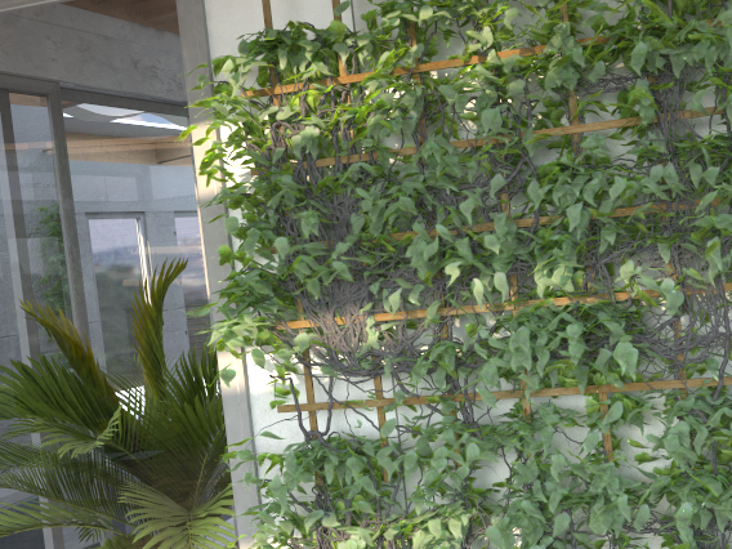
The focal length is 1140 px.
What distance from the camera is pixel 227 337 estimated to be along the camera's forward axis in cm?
312

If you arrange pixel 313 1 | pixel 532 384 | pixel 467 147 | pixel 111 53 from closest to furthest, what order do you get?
1. pixel 532 384
2. pixel 467 147
3. pixel 313 1
4. pixel 111 53

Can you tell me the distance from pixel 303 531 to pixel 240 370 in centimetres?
52

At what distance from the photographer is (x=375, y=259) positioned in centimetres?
301

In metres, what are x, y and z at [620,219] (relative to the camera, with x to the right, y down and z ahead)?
(0.63, -0.13, 2.77)

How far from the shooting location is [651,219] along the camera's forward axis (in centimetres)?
274

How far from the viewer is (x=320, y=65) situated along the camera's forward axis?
300cm

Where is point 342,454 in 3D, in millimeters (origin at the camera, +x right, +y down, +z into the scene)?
(-61, 470, 2998)

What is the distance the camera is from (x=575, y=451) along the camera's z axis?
298cm

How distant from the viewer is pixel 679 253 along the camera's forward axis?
2784 mm

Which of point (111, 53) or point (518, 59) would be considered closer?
point (518, 59)

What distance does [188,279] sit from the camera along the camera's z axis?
3.41m

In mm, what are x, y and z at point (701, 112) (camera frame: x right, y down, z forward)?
(791, -382, 2643)

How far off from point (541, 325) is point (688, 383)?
38 centimetres

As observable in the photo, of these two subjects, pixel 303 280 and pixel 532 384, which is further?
pixel 303 280

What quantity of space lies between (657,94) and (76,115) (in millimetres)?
1758

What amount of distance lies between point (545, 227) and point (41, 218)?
162cm

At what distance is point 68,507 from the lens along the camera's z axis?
3617mm

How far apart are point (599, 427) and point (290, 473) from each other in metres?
0.82

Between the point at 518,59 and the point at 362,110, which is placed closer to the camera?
the point at 518,59

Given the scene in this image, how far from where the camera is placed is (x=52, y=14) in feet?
11.6

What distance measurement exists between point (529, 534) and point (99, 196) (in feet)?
5.36

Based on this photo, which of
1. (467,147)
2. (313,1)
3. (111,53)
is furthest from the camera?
(111,53)
